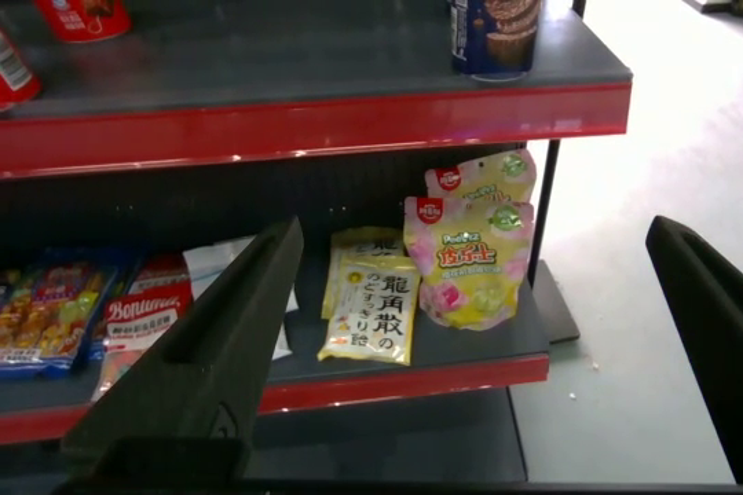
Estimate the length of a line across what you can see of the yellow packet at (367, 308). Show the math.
Physical span ≈ 11.8 cm
Edges: (338, 305), (413, 313)
Apparent span = √((413 - 338)² + (313 - 305)²) = 75 px
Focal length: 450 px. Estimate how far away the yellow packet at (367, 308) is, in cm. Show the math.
Depth = focal length · physical span / apparent span = 450 · 11.8 / 75 = 70.8 cm
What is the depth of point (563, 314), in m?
1.39
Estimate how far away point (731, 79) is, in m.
2.52
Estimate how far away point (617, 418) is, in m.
1.19
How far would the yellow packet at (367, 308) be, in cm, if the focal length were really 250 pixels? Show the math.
Depth = focal length · physical span / apparent span = 250 · 11.8 / 75 = 39.3 cm
